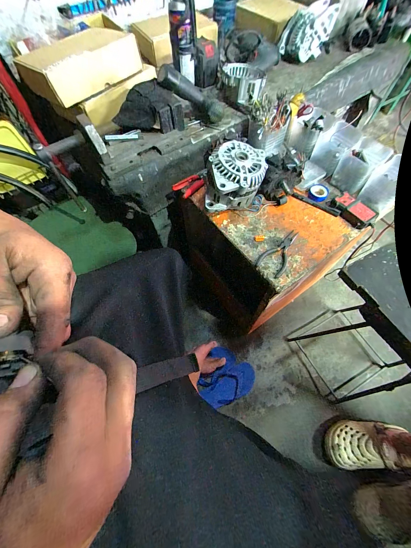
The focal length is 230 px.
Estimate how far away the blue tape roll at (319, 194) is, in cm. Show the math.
Opposite edges: (307, 193), (328, 193)
Physical span across the line of sight ≈ 5.9 cm
Span in the image = 328 - 307 = 21 px
Distance from the camera = focal length * physical span / span in the image = 230 * 5.9 / 21 = 64.6 cm
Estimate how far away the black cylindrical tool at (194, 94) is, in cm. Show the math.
Opposite edges: (159, 68), (222, 119)
Physical span across the line of sight ≈ 22.3 cm
Span in the image = sqrt((222 - 159)^2 + (119 - 68)^2) = 81 px
Distance from the camera = focal length * physical span / span in the image = 230 * 22.3 / 81 = 63.3 cm
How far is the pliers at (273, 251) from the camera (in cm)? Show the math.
Opposite edges: (255, 267), (297, 233)
Physical span across the line of sight ≈ 13.2 cm
Span in the image = sqrt((297 - 255)^2 + (267 - 233)^2) = 54 px
Distance from the camera = focal length * physical span / span in the image = 230 * 13.2 / 54 = 56.2 cm
